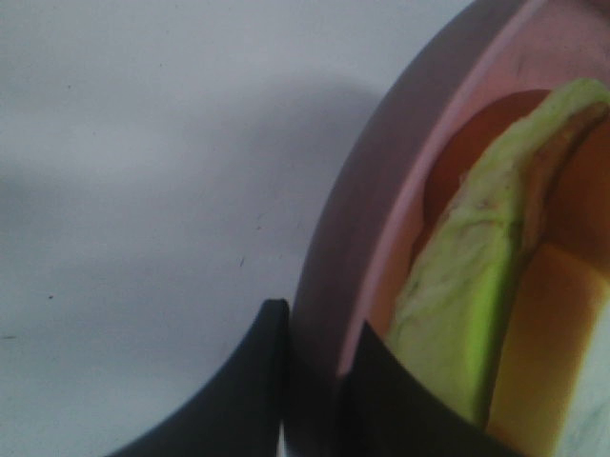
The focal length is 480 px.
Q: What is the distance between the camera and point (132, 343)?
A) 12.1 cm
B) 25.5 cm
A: B) 25.5 cm
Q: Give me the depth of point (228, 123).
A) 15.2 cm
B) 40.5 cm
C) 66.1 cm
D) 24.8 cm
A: D) 24.8 cm
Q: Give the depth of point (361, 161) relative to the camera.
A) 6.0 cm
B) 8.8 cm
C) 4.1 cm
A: B) 8.8 cm
